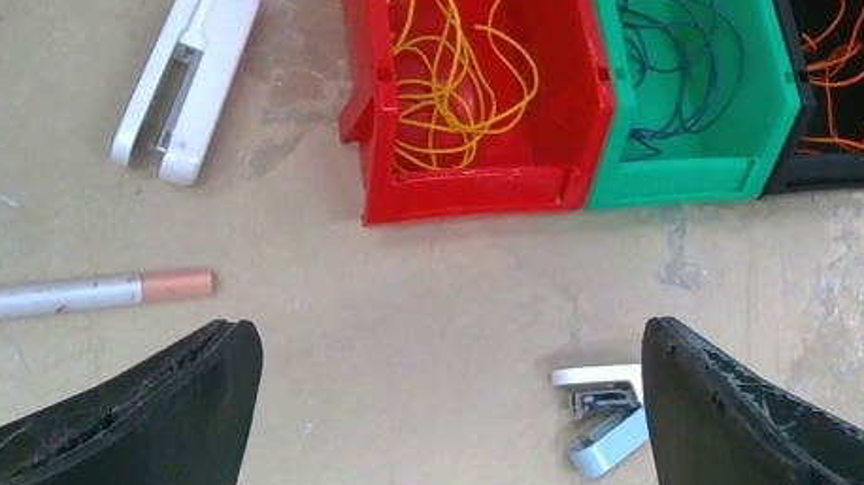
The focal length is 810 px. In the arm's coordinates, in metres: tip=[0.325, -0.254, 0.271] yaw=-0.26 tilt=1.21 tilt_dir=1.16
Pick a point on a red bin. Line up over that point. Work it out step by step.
Red bin: at (470, 195)
Going straight down, the gripper lands at: (258, 432)
Offset right in the image: about 0.087 m
Offset up in the image: about 0.114 m
Image right, in the arm's axes = (cos(yaw), sin(yaw)) = (cos(-0.26), sin(-0.26)) = (0.966, -0.257)
Image up, in the arm's axes = (-sin(yaw), cos(yaw)) = (0.257, 0.966)
Move = offset right * image right + offset up * image up = 0.087 * (0.966, -0.257) + 0.114 * (0.257, 0.966) = (0.113, 0.088) m
Goal = tip + move = (0.325, -0.254) + (0.113, 0.088) = (0.438, -0.166) m
Length of the move = sqrt(0.113^2 + 0.088^2) = 0.143 m
Already lined up (within 0.02 m)? 0.143 >= 0.02, so no
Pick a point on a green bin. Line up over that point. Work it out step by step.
Green bin: at (678, 187)
Going straight down, the gripper lands at: (258, 432)
Offset right in the image: about 0.209 m
Offset up in the image: about 0.136 m
Image right, in the arm's axes = (cos(yaw), sin(yaw)) = (cos(-0.26), sin(-0.26)) = (0.966, -0.257)
Image up, in the arm's axes = (-sin(yaw), cos(yaw)) = (0.257, 0.966)
Move = offset right * image right + offset up * image up = 0.209 * (0.966, -0.257) + 0.136 * (0.257, 0.966) = (0.237, 0.078) m
Goal = tip + move = (0.325, -0.254) + (0.237, 0.078) = (0.562, -0.176) m
Length of the move = sqrt(0.237^2 + 0.078^2) = 0.250 m
Already lined up (within 0.02 m)? 0.250 >= 0.02, so no
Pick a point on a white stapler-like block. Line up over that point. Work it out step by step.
White stapler-like block: at (185, 80)
Going straight down, the gripper lands at: (258, 432)
Offset right in the image: about -0.053 m
Offset up in the image: about 0.156 m
Image right, in the arm's axes = (cos(yaw), sin(yaw)) = (cos(-0.26), sin(-0.26)) = (0.966, -0.257)
Image up, in the arm's axes = (-sin(yaw), cos(yaw)) = (0.257, 0.966)
Move = offset right * image right + offset up * image up = -0.053 * (0.966, -0.257) + 0.156 * (0.257, 0.966) = (-0.011, 0.164) m
Goal = tip + move = (0.325, -0.254) + (-0.011, 0.164) = (0.314, -0.090) m
Length of the move = sqrt((-0.011)^2 + 0.164^2) = 0.164 m
Already lined up (within 0.02 m)? 0.164 >= 0.02, so no
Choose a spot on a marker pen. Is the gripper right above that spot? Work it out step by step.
Marker pen: at (55, 295)
Going straight down, the gripper lands at: (258, 432)
Offset right in the image: about -0.092 m
Offset up in the image: about 0.052 m
Image right, in the arm's axes = (cos(yaw), sin(yaw)) = (cos(-0.26), sin(-0.26)) = (0.966, -0.257)
Image up, in the arm's axes = (-sin(yaw), cos(yaw)) = (0.257, 0.966)
Move = offset right * image right + offset up * image up = -0.092 * (0.966, -0.257) + 0.052 * (0.257, 0.966) = (-0.076, 0.074) m
Goal = tip + move = (0.325, -0.254) + (-0.076, 0.074) = (0.249, -0.180) m
Length of the move = sqrt((-0.076)^2 + 0.074^2) = 0.106 m
Lined up (within 0.02 m)? 0.106 >= 0.02, so no
